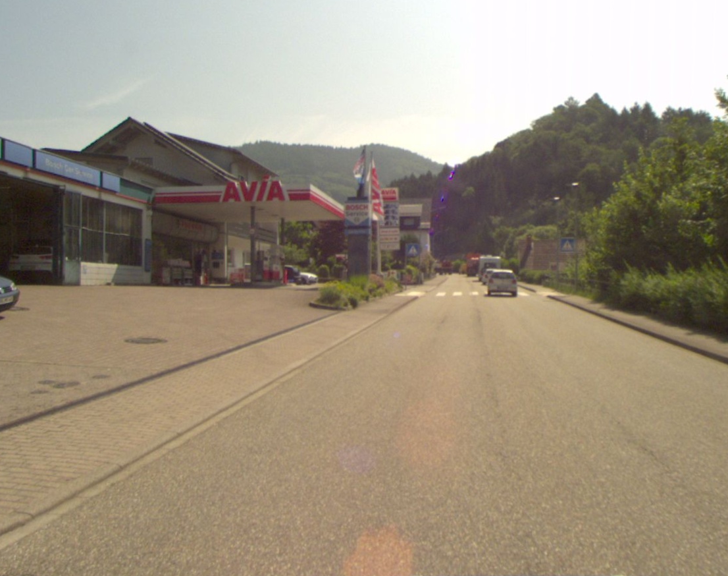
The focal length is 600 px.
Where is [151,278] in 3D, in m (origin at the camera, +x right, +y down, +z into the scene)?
(-10.13, -0.47, 30.30)

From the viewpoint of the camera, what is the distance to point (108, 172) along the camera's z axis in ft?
100

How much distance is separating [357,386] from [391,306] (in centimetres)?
1607

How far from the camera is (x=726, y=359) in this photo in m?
11.1

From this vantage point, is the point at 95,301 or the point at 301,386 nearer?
the point at 301,386

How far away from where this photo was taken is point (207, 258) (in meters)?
36.3

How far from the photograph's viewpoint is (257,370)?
10.3 meters

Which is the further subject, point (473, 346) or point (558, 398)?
point (473, 346)

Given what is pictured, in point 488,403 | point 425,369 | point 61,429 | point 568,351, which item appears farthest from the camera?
point 568,351

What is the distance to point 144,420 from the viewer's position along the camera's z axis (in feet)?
23.3

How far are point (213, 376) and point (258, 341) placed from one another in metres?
4.10

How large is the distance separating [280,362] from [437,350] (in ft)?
11.5

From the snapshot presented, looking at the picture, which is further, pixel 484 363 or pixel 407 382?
pixel 484 363

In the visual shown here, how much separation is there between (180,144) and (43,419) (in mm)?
32622

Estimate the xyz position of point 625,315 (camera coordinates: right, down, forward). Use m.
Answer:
(9.68, 0.99, 21.17)

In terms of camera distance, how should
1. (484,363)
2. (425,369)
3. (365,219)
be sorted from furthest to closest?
(365,219) > (484,363) > (425,369)

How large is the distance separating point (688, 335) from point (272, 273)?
2278 centimetres

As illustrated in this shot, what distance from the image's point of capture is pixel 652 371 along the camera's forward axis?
33.2 ft

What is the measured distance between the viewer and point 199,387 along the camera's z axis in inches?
348

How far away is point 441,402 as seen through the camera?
26.0 ft

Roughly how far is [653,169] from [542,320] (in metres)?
8.86

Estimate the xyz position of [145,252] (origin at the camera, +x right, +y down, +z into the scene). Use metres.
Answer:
(-10.15, -1.71, 29.53)

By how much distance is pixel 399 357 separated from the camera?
1165 centimetres
